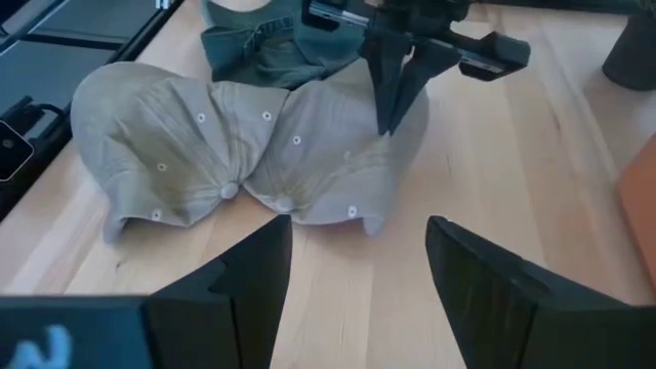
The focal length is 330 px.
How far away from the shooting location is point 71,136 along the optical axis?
1.164ft

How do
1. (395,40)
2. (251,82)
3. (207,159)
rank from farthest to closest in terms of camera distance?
1. (251,82)
2. (207,159)
3. (395,40)

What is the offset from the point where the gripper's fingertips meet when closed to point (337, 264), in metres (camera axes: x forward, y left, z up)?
(0.163, 0.002, -0.047)

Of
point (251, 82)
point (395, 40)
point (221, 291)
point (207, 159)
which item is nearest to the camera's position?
point (221, 291)

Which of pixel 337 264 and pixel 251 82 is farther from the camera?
pixel 251 82

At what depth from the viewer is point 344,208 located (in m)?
0.245

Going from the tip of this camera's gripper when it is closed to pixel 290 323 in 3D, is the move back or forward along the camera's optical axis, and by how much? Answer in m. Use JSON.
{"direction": "forward", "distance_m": 0.137}

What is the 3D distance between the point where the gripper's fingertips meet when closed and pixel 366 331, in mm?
161

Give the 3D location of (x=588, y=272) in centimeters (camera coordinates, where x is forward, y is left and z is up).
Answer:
(27.0, -21.4, -7.1)

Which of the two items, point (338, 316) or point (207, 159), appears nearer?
point (338, 316)

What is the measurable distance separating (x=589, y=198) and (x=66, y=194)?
49.7 centimetres

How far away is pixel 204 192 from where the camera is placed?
0.303 m

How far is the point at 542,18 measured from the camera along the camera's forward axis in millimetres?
504

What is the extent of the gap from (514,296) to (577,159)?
360 millimetres

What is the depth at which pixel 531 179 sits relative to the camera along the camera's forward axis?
32.6 cm

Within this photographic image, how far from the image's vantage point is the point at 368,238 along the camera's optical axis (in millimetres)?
287

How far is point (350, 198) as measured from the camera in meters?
0.246

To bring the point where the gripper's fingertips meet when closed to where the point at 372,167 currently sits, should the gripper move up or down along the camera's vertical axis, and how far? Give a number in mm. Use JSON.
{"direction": "up", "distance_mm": 32}

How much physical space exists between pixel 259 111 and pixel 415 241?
0.179 meters

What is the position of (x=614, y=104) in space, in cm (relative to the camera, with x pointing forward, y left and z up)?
(39.5, -34.4, 9.7)

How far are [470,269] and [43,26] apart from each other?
25.43 inches

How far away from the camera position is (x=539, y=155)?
0.346m

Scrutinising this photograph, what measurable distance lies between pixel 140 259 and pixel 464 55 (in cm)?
30.9

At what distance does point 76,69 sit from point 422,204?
0.451 m

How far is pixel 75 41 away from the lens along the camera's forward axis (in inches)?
17.85

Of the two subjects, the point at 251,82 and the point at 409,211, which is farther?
the point at 251,82

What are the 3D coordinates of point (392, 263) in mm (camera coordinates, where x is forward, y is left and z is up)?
(273, -53, -65)
